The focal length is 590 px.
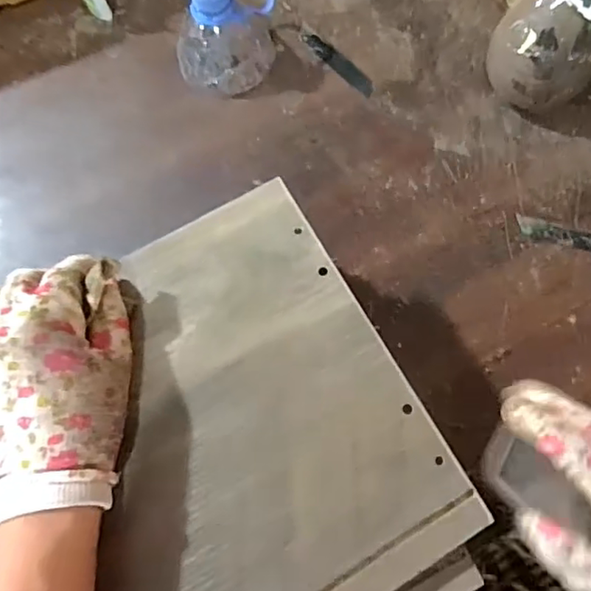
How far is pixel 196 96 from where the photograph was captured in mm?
543

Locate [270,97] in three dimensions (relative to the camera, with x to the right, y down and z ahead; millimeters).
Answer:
(-23, -183, 537)

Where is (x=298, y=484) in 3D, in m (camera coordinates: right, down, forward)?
(0.003, 0.103, 0.334)

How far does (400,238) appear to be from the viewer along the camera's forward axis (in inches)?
19.18

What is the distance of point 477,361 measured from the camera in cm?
45.1

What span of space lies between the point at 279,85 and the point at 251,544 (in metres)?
0.389

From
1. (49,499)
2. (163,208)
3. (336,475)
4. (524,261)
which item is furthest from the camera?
(163,208)

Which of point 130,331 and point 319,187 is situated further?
point 319,187

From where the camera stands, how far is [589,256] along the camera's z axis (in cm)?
46.3

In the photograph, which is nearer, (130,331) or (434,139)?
(130,331)

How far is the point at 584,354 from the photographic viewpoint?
443 millimetres

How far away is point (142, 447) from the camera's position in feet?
1.145

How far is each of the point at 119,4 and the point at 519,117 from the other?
396 millimetres

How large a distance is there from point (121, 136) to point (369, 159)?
22.4 centimetres

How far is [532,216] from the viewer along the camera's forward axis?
481 mm

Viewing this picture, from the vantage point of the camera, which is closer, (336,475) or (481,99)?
(336,475)

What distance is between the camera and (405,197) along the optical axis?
1.633 ft

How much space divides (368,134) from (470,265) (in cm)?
14.9

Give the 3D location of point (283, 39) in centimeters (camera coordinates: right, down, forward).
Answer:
(-1.1, -24.5, 55.2)

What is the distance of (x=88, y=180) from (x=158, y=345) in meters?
0.236

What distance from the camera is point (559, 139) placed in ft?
1.626

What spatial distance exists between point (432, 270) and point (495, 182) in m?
0.099

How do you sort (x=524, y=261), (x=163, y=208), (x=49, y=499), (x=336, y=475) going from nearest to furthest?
(x=49, y=499)
(x=336, y=475)
(x=524, y=261)
(x=163, y=208)
